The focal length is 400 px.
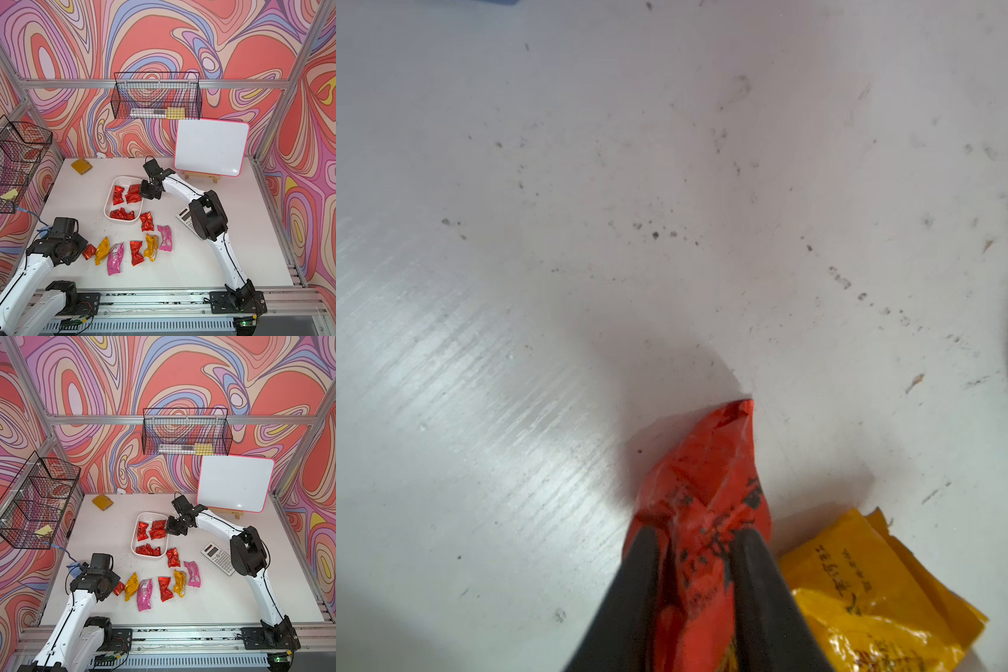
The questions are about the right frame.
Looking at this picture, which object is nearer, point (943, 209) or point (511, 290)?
point (511, 290)

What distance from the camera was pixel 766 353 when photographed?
0.146 metres

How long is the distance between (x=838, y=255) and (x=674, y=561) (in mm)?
112

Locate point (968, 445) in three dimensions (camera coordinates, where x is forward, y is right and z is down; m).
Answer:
(0.179, 0.139, 0.048)

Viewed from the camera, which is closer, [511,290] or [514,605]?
[511,290]

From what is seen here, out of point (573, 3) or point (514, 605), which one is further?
point (514, 605)

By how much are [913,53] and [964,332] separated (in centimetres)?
10.6

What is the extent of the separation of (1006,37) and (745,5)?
0.109 metres

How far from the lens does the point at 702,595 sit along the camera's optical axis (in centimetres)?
7.7

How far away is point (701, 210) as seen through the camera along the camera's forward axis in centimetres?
13.0

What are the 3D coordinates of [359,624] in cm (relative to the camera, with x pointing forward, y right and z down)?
(13.3, -9.8, 8.5)

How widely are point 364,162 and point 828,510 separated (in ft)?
0.643

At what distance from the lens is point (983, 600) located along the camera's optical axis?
205 millimetres

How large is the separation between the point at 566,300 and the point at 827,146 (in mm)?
102

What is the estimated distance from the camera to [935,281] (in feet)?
0.513

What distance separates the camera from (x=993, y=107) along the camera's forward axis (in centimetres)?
14.7

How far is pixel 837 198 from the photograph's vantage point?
140 mm

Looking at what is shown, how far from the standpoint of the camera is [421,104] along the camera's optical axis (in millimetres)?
108

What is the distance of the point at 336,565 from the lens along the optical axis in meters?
0.127

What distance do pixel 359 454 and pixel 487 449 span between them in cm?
3.4

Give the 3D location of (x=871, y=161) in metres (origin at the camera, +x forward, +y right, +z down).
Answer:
(0.140, 0.073, -0.060)
